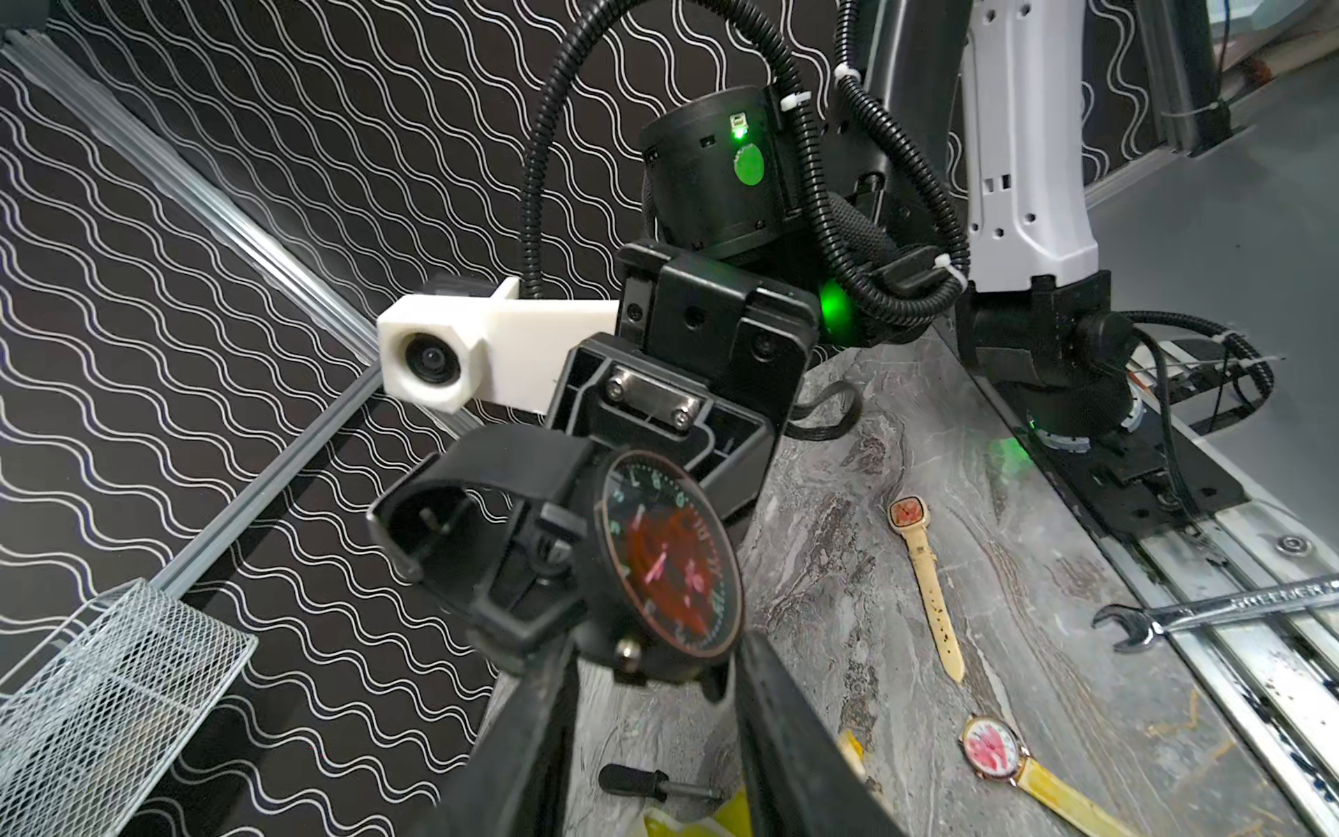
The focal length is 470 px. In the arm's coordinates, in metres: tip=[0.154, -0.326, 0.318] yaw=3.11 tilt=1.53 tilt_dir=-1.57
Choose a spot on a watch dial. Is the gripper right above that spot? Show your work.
Watch dial: pixel (992, 754)
Going straight down, the gripper lands at: (660, 660)
Offset right in the picture ≈ 0.015 m
Offset up in the picture ≈ 0.089 m (measured in the arm's xy plane; from this camera angle, the point appears below the landing spot)
Picture right, in the arm's axes = (cos(yaw), sin(yaw)) = (cos(3.11), sin(3.11)) = (-1.000, 0.032)
Picture up, in the arm's axes = (-sin(yaw), cos(yaw)) = (-0.032, -1.000)
Move = offset right × picture right + offset up × picture up = 0.015 × (-1.000, 0.032) + 0.089 × (-0.032, -1.000) = (-0.018, -0.089) m
New position = tip + move = (0.154, -0.326) + (-0.018, -0.089) = (0.136, -0.415) m
Length of the move = √((-0.018)² + (-0.089)²) = 0.091 m
Lined up (within 0.02 m)? 0.091 ≥ 0.02, so no
